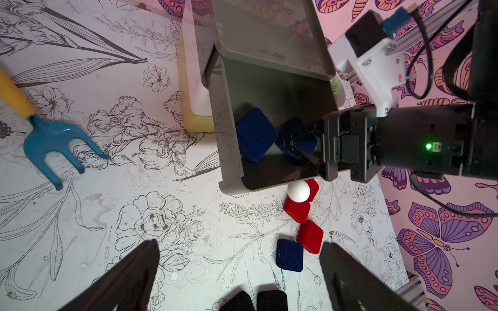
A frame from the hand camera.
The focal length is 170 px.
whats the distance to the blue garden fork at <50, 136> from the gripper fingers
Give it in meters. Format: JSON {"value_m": 0.341}
